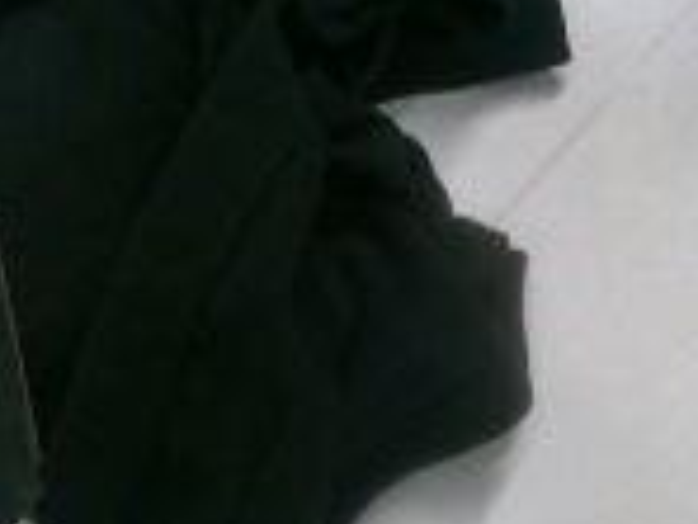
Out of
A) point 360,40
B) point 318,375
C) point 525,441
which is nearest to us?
point 318,375

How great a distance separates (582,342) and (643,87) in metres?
0.096

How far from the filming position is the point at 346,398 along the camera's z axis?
179 millimetres

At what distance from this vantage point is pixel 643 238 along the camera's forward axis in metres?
0.266

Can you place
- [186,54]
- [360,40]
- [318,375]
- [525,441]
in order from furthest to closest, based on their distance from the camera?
[360,40], [525,441], [186,54], [318,375]

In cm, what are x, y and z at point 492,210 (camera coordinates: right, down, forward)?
(3.7, -1.3, 26.0)

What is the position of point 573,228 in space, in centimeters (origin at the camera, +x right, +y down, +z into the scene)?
(5.8, -0.8, 26.2)

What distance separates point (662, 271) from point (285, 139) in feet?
0.420

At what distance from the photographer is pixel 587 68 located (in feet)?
0.980

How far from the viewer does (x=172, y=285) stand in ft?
0.540

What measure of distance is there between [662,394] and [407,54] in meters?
0.105

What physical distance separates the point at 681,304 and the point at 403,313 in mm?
103

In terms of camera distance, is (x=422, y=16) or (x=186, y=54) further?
(x=422, y=16)

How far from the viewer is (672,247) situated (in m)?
0.266

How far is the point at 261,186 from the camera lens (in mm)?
168

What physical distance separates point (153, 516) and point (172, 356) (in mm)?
29

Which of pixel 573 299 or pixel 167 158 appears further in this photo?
pixel 573 299

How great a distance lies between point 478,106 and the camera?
0.917 feet

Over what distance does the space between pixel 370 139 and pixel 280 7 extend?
0.102 ft

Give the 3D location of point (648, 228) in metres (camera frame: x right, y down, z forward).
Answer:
(0.080, -0.009, 0.268)

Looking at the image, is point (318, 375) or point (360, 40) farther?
point (360, 40)

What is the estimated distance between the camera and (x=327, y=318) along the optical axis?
17.6cm

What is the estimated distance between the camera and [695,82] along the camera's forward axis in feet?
1.006
